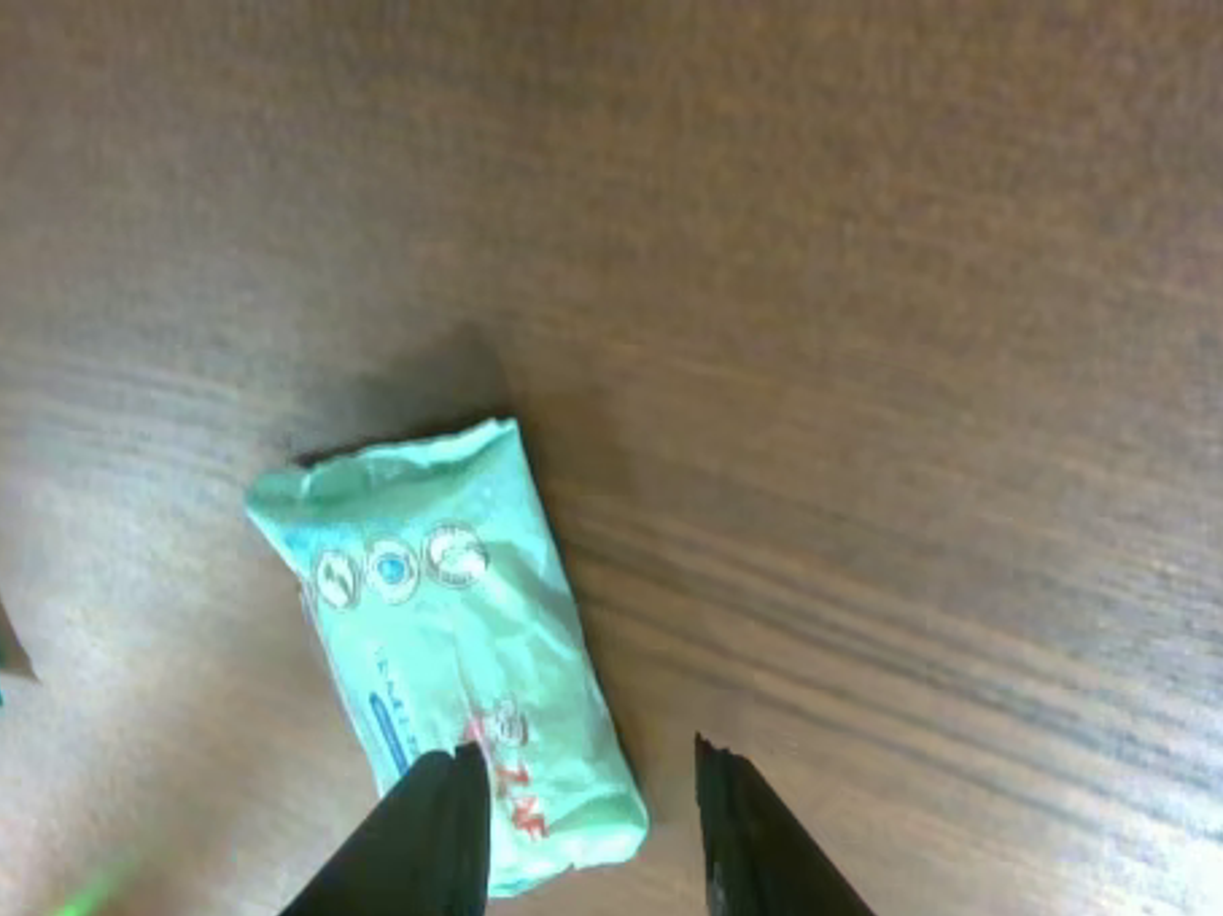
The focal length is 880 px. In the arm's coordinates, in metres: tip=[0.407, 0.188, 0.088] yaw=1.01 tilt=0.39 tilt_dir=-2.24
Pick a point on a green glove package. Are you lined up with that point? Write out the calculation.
Green glove package: at (405, 526)
Where the gripper would land: (752, 493)
Offset right in the picture ≈ -0.066 m
Offset up in the picture ≈ -0.008 m
Picture right, in the arm's axes = (cos(yaw), sin(yaw)) = (cos(1.01), sin(1.01)) = (0.532, 0.847)
Picture up, in the arm's axes = (-sin(yaw), cos(yaw)) = (-0.847, 0.532)
Move = offset right * picture right + offset up * picture up = -0.066 * (0.532, 0.847) + (-0.008) * (-0.847, 0.532) = (-0.028, -0.060) m
Goal = tip + move = (0.407, 0.188) + (-0.028, -0.060) = (0.379, 0.128) m
Distance to move = sqrt((-0.028)^2 + (-0.060)^2) = 0.066 m
Lined up (within 0.02 m)? 0.066 >= 0.02, so no
